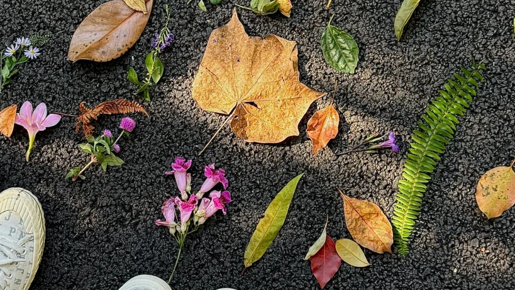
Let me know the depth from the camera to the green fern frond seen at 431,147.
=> 1.024 m
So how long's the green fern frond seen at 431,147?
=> 0.270 m
